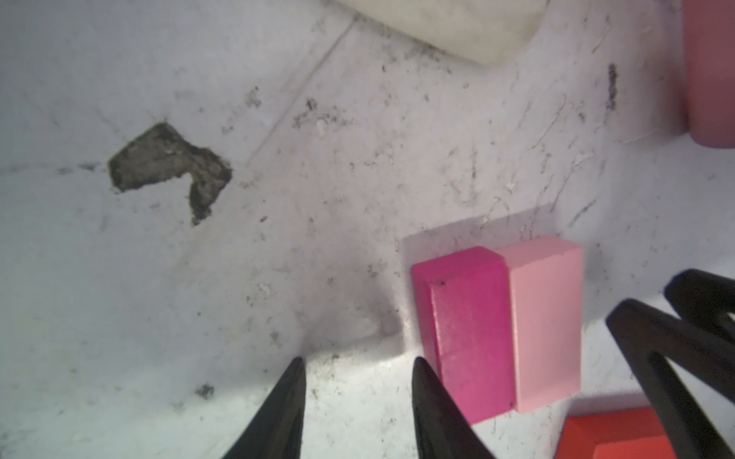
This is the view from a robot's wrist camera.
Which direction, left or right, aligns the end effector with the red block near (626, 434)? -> I'd say right.
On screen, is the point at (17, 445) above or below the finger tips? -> In the camera image, the point at (17, 445) is below the finger tips.
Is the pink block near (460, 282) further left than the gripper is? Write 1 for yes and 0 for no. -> 0
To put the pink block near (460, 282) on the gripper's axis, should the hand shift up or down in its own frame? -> It's up.
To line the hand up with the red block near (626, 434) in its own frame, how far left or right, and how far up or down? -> Go 126 mm to the right and 49 mm down.
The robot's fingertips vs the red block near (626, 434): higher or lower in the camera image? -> The robot's fingertips are higher in the camera image.
